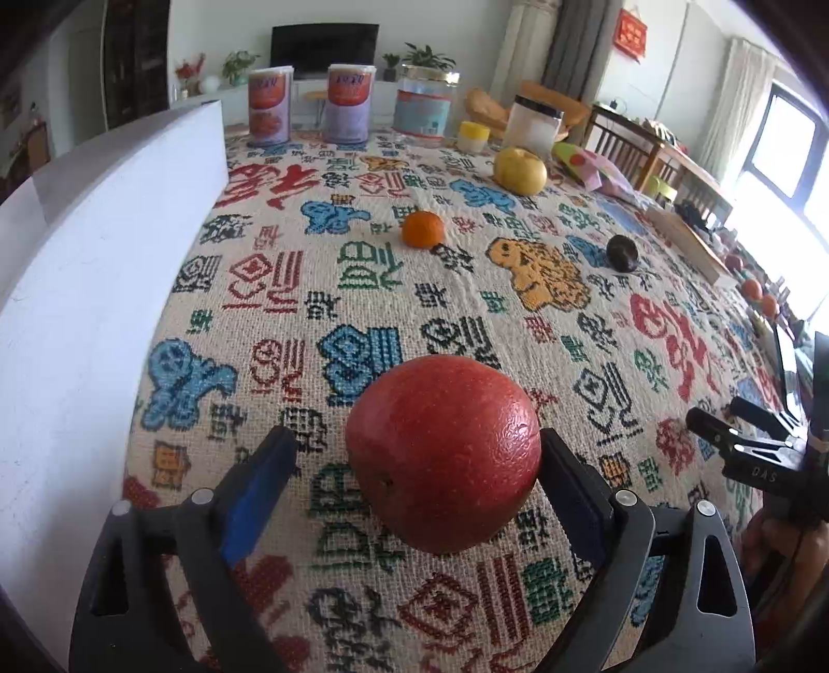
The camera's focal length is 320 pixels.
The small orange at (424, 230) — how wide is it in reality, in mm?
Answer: Probably around 31 millimeters.
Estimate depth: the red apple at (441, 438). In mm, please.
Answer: I'd estimate 83 millimeters.
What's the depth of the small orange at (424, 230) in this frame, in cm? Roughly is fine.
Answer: Looks like 22 centimeters.
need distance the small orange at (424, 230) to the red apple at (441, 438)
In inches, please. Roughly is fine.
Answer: It's about 7 inches.
